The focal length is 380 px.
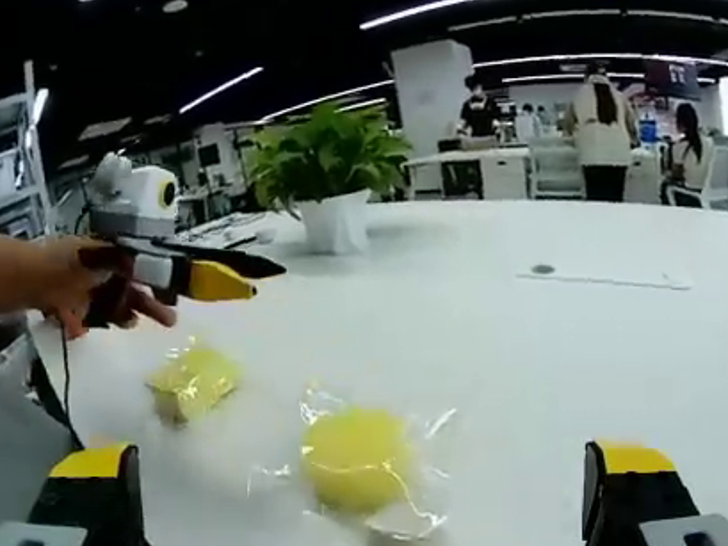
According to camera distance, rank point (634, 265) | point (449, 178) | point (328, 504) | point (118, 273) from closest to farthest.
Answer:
point (328, 504) < point (118, 273) < point (634, 265) < point (449, 178)

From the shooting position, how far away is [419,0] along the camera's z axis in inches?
136.43

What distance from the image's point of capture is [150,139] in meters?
5.20

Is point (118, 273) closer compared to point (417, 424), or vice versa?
point (118, 273)

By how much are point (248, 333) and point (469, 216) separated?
68.0 centimetres

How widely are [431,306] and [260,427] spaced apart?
11.33 inches

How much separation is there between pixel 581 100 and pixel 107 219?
287.0cm

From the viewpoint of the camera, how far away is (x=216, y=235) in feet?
4.56

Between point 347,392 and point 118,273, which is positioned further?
point 347,392

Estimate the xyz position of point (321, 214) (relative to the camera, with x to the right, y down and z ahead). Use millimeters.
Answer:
(-90, -124, 782)

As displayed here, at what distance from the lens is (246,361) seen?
1.491ft

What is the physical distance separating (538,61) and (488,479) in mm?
6606

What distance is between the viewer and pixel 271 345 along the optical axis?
0.48m

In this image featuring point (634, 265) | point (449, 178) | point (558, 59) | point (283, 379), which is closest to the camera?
point (283, 379)

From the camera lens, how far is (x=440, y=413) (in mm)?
310

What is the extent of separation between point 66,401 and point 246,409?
31.6 centimetres

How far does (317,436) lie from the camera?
0.26 meters

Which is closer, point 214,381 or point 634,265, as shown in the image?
point 214,381

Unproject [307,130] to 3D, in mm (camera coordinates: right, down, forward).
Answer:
(-114, -287, 713)

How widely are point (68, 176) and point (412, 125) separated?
566.8cm

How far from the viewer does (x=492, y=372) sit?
35.0 centimetres

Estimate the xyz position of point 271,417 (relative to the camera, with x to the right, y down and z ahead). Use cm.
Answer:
(-9.1, 14.1, 34.2)

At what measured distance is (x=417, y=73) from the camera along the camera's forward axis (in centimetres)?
506.7
